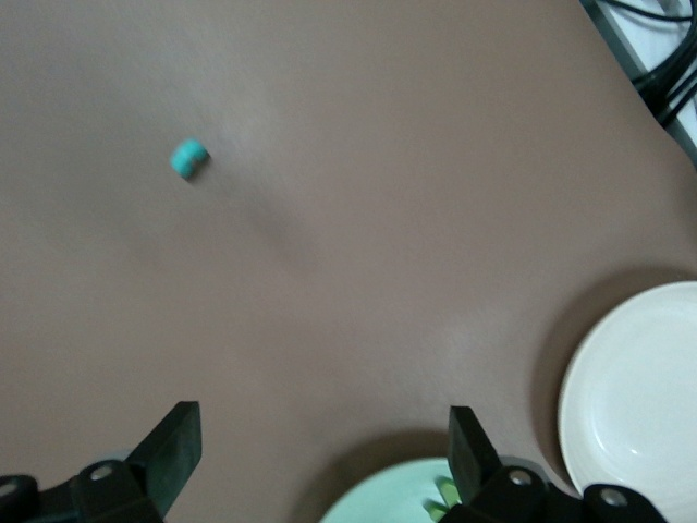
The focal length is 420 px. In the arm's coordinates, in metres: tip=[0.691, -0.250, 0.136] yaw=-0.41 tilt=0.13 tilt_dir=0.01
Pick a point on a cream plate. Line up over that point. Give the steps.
Cream plate: at (643, 404)
Spot straight below the gripper: (315, 347)
Error right in the picture ≈ 0.252 m
Error up in the picture ≈ -0.056 m
Picture right, in the arm's axes = (cos(yaw), sin(yaw)) = (cos(-0.41), sin(-0.41)) = (0.917, -0.399)
Picture up, in the arm's axes = (-sin(yaw), cos(yaw)) = (0.399, 0.917)
Move = error right · picture right + error up · picture up = 0.252 · (0.917, -0.399) + (-0.056) · (0.399, 0.917) = (0.209, -0.152) m
Goal = tip + move = (0.691, -0.250) + (0.209, -0.152) = (0.900, -0.402) m
Length of the move = √(0.209² + (-0.152)²) = 0.258 m
Lined up before moving (within 0.02 m)? 0.258 ≥ 0.02, so no
